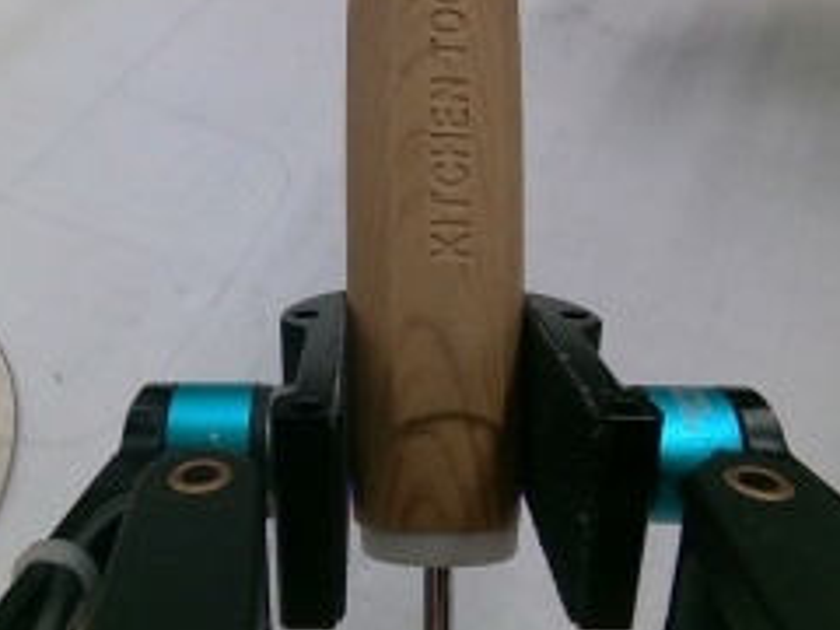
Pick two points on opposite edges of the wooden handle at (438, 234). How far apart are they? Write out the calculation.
Real size ≈ 2.0 cm
Edges: (348, 234), (519, 234)
Apparent size = 519 - 348 = 171 px
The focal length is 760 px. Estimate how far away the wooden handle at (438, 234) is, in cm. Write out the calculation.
Distance = focal length × real size / apparent size = 760 × 2.0 / 171 = 8.9 cm
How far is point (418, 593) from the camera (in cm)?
19.8
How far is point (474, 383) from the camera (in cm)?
8.3
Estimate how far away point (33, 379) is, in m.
0.237
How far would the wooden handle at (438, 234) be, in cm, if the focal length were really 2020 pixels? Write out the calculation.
Distance = focal length × real size / apparent size = 2020 × 2.0 / 171 = 23.6 cm
